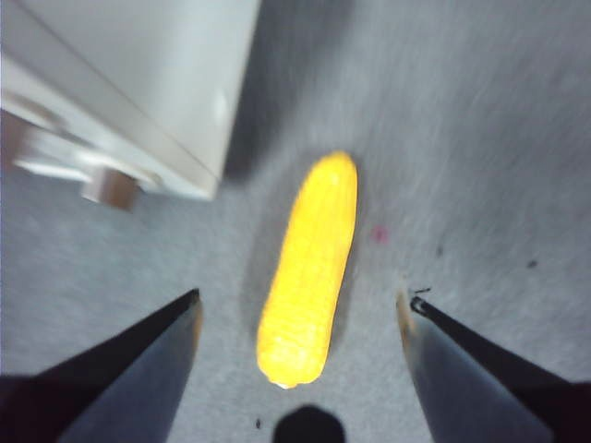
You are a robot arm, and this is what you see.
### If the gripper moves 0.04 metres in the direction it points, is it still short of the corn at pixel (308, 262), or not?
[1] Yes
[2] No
1

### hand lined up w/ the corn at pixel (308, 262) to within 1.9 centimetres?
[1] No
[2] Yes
1

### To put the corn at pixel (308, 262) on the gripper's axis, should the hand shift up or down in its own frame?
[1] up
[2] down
2

